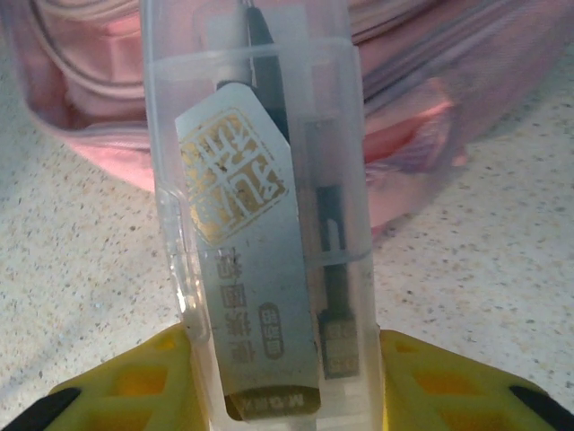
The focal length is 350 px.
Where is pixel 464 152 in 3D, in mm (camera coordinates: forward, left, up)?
(187, -94, 36)

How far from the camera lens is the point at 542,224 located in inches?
6.98

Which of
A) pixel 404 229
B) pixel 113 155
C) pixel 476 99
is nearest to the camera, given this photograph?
pixel 476 99

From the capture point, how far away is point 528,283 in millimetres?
179

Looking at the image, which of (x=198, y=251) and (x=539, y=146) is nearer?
(x=198, y=251)

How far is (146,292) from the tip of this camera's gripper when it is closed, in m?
0.175

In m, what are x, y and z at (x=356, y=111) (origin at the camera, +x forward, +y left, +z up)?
(0.077, -0.015, 0.024)

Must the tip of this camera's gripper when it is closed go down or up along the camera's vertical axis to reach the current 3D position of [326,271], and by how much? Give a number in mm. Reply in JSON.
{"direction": "up", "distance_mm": 23}

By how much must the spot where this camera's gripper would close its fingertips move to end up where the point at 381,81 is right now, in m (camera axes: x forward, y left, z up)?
(0.036, -0.033, 0.085)

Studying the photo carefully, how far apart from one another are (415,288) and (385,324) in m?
0.027

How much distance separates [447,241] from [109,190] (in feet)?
0.725

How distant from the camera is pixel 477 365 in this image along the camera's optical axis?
6.9 centimetres

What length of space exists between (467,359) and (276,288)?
0.138ft

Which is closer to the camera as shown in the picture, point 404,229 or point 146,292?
point 404,229

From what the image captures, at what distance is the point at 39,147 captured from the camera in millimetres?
262

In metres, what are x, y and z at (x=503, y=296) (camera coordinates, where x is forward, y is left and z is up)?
(0.182, -0.112, -0.041)

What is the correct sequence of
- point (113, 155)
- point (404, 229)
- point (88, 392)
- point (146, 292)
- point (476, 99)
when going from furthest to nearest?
1. point (146, 292)
2. point (404, 229)
3. point (113, 155)
4. point (476, 99)
5. point (88, 392)

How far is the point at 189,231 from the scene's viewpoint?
72mm

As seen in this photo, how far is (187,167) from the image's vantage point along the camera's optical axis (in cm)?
7.0

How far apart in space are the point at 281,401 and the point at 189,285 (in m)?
0.032

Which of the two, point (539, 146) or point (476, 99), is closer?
point (476, 99)

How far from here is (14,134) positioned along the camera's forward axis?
0.268 meters

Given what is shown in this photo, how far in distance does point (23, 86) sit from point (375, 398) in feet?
0.738

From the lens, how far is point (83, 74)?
17.5 cm

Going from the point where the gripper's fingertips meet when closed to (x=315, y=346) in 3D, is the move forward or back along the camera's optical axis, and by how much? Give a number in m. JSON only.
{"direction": "back", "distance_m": 0.018}

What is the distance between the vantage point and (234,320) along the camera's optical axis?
7.3 cm
